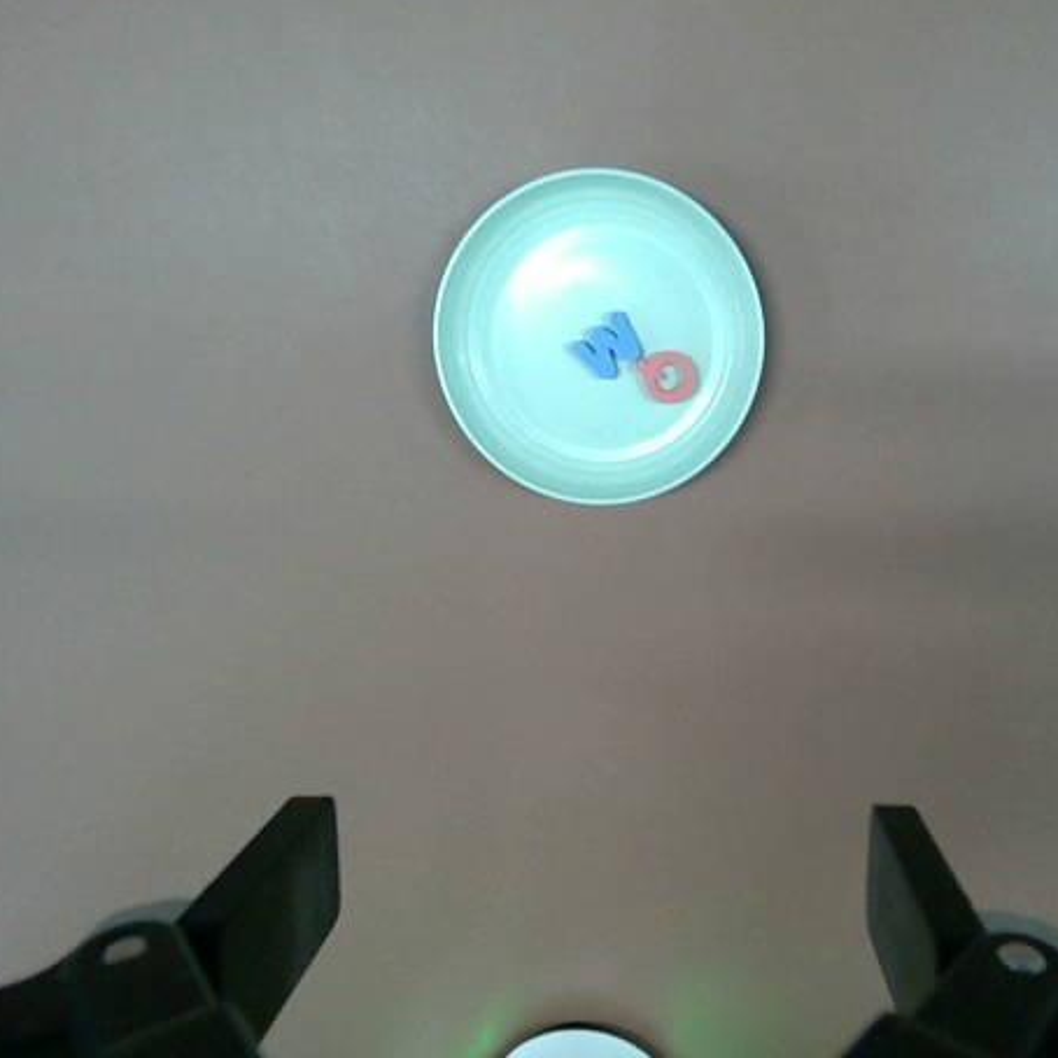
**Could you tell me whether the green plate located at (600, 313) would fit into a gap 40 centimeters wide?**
yes

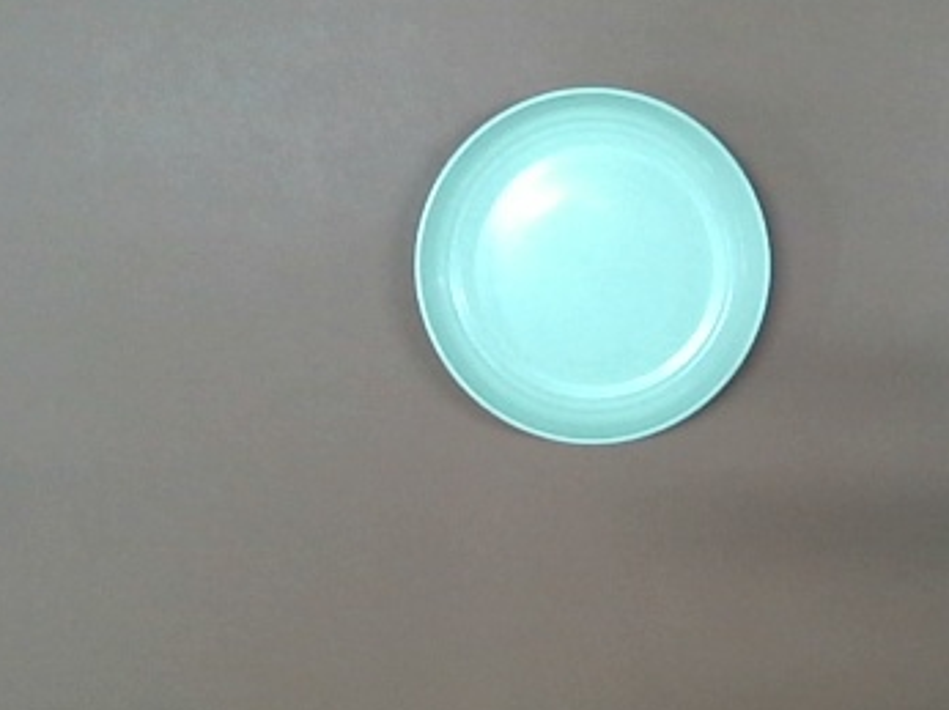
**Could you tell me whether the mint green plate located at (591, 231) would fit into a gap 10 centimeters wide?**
no

